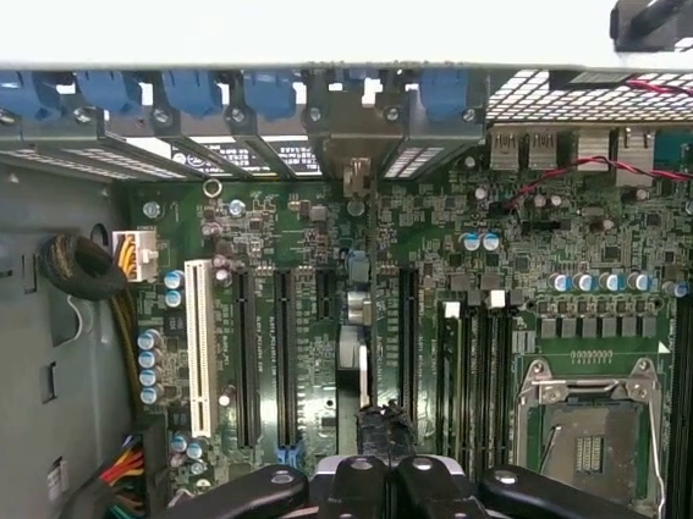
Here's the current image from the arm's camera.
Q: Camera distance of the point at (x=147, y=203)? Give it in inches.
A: 9 inches.
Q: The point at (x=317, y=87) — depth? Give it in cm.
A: 13 centimetres.
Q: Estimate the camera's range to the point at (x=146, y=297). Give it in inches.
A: 9 inches.
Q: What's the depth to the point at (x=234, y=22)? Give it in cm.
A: 9 centimetres.
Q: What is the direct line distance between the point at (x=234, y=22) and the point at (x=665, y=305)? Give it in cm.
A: 25 centimetres.
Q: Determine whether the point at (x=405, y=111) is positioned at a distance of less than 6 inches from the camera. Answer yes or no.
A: Yes.
